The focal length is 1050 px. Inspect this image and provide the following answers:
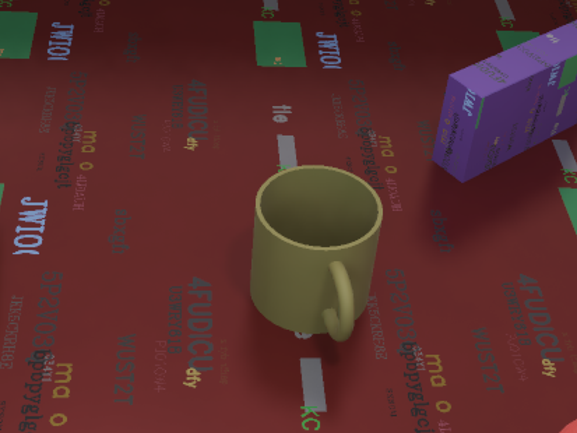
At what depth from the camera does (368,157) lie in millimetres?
867

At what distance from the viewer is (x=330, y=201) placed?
0.746 m

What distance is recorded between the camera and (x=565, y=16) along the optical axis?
3.489 ft

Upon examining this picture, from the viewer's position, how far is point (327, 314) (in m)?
0.702

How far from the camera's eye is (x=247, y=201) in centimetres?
81.6

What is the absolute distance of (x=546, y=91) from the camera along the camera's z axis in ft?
2.796

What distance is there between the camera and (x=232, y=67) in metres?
0.947

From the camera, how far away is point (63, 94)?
2.951 feet
